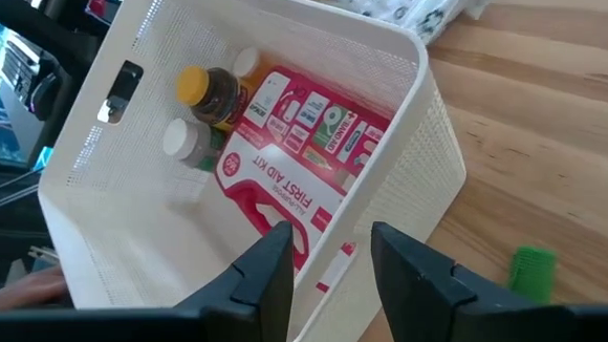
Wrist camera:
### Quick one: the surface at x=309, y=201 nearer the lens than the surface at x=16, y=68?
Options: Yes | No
Yes

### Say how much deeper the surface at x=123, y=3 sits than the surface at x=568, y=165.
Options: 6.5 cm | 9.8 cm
9.8 cm

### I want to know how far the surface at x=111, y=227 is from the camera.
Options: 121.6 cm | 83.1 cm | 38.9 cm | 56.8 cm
38.9 cm

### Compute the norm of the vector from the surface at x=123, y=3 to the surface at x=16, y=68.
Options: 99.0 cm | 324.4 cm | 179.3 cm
99.0 cm

